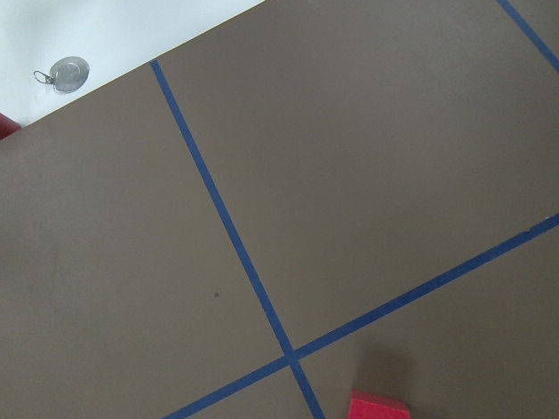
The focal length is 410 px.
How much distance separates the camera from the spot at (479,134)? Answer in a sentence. It's roughly 447 mm from the lens.
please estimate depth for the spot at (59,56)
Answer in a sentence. It's 669 mm away.
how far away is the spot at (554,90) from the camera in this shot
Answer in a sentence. It's 448 mm away.
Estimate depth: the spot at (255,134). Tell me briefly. Depth: 485 mm.
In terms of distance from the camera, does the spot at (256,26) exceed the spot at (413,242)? Yes
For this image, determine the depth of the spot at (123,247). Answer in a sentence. The spot at (123,247) sits about 473 mm away.
